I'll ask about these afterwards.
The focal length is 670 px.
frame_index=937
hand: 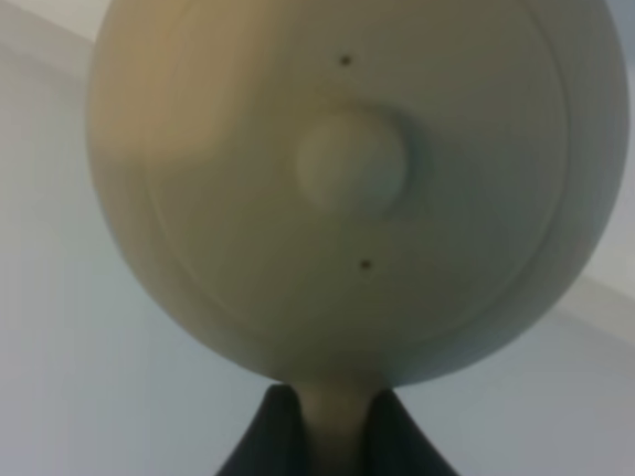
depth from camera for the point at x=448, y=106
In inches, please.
~4.1 inches
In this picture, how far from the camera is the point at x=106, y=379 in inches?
~12.0 inches
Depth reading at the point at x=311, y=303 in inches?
~4.4 inches
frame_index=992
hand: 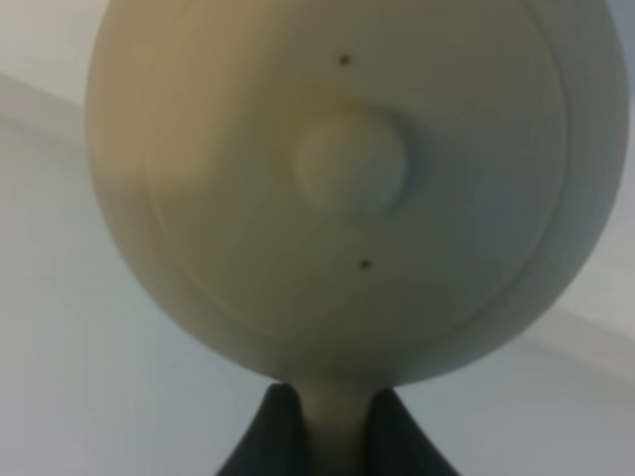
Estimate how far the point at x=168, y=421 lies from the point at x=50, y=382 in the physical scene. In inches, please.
~2.2 inches
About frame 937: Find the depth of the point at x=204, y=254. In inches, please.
~4.4 inches
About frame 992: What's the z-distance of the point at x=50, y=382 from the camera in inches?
~12.1 inches
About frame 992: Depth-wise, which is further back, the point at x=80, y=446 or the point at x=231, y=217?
The point at x=80, y=446
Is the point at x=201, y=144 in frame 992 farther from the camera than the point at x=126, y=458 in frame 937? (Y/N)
N
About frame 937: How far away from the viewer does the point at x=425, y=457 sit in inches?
~3.7 inches
